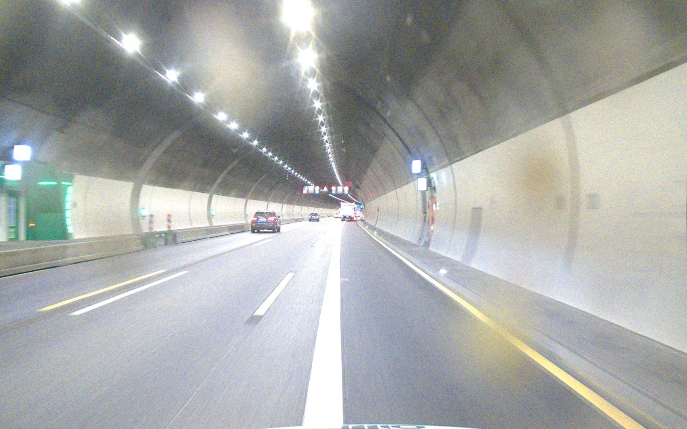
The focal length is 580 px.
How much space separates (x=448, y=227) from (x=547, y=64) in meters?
11.5

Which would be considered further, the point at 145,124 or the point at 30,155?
the point at 145,124

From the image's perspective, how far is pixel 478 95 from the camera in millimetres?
13590

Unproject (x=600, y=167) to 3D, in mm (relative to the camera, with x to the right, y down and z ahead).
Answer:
(3815, -637, 8759)

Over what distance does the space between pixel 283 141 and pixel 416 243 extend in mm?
31766

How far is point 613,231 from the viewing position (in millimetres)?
8293

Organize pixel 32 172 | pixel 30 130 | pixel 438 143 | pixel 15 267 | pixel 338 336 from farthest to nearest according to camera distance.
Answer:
pixel 32 172 > pixel 30 130 > pixel 438 143 > pixel 15 267 > pixel 338 336

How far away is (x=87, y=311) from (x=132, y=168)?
28189 millimetres

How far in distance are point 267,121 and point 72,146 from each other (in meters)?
19.4

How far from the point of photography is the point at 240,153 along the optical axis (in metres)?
53.9

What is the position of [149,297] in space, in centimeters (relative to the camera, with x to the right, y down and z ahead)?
(-326, 134, 943)

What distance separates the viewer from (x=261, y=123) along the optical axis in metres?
45.0

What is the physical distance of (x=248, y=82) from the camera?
31.4m

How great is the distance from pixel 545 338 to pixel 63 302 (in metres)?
6.84

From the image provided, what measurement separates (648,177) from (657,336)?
199 cm

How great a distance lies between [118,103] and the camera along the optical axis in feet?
87.4

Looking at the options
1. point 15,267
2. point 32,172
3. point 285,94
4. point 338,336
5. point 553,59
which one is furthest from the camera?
point 285,94

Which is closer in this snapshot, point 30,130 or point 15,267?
point 15,267

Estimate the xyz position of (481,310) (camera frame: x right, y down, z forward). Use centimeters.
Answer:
(214, 153, 934)

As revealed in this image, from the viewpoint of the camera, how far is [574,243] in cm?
965

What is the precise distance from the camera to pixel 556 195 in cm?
1053

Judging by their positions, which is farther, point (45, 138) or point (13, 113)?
point (45, 138)

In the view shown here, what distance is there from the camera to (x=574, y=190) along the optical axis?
32.0 feet
